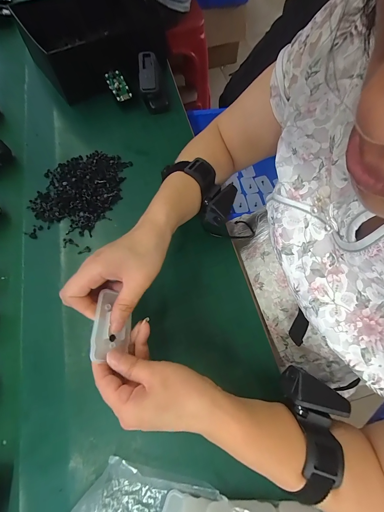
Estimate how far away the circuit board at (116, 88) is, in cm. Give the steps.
Edge pixels: (110, 71), (125, 101)
Real span ≈ 6.6 cm
Span in the image = √((125 − 110)² + (101 − 71)²) = 34 px
Focal length ≈ 240 px
Distance = focal length × real span / span in the image = 240 × 6.6 / 34 = 46.6 cm
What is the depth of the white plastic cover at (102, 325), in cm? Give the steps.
Edge pixels: (109, 289), (99, 362)
Real span ≈ 7.4 cm
Span in the image = √((109 − 99)² + (362 − 289)²) = 74 px
Distance = focal length × real span / span in the image = 240 × 7.4 / 74 = 24.0 cm
